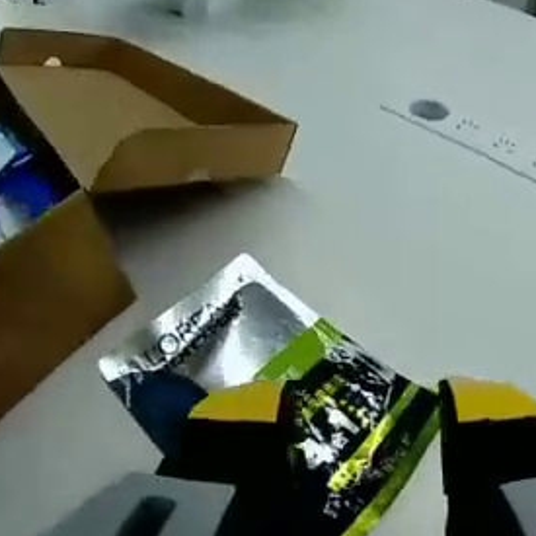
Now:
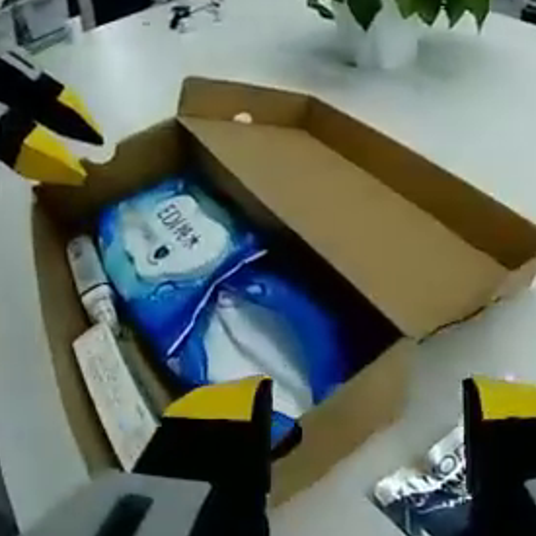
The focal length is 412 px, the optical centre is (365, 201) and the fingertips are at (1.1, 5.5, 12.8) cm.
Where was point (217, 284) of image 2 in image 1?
out of view
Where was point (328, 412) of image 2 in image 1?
[16, 255]
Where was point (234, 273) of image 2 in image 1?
[5, 177]
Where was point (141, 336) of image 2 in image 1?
out of view
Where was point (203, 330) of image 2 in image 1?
out of view
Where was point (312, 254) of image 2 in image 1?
[51, 149]
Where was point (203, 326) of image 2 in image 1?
out of view
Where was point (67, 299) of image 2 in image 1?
out of view
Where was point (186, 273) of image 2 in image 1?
out of view
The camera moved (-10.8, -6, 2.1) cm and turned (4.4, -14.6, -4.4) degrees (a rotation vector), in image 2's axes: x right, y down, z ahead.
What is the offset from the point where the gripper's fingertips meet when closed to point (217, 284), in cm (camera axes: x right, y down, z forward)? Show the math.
In image 1: out of view, so can't triangulate
Depth ~ 23.7 cm
Right of the camera ~ -9.1 cm
Down from the camera ~ 5.1 cm
Offset = (right, down, depth) - fingertips = (-9.1, 5.1, 23.7) - (1.1, 5.5, 12.8) = (-10.2, -0.4, 10.9) cm
Is that point where the fingertips would close? no
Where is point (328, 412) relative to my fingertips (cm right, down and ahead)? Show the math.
In image 1: (16, 255)
Lens distortion: too large to triangulate
Depth ~ 14.9 cm
Right of the camera ~ -1.5 cm
Down from the camera ~ 8.5 cm
Offset = (right, down, depth) - fingertips = (-1.5, 8.5, 14.9) - (1.1, 5.5, 12.8) = (-2.6, 3.0, 2.1) cm
Is that point where the fingertips would close? no
